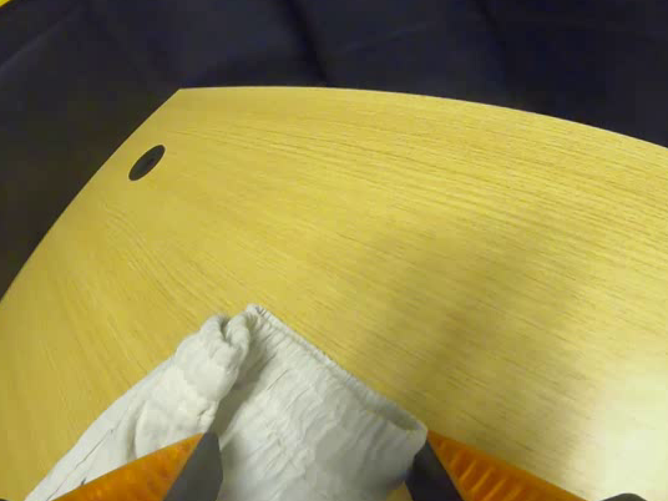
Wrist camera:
### What's the length of the vector from pixel column 547, row 449 to pixel column 59, row 142?
Options: 89.9 cm | 57.4 cm
57.4 cm

### I need to know which is nearer the camera, pixel column 59, row 142 or pixel column 607, row 133.
Options: pixel column 607, row 133 | pixel column 59, row 142
pixel column 607, row 133

### Straight-line distance, pixel column 33, row 253 to pixel column 560, row 30?
Options: 45.6 cm | 75.1 cm
75.1 cm

### Compute the depth of pixel column 33, row 253 in camera coordinates.
Options: 22.7 cm | 42.4 cm | 12.1 cm
42.4 cm

### is pixel column 335, row 271 behind pixel column 492, row 431 depth-wise
Options: Yes | No
Yes

### Pixel column 335, row 271 is how far from pixel column 607, row 133?
Options: 18.0 cm | 31.1 cm | 54.0 cm
18.0 cm

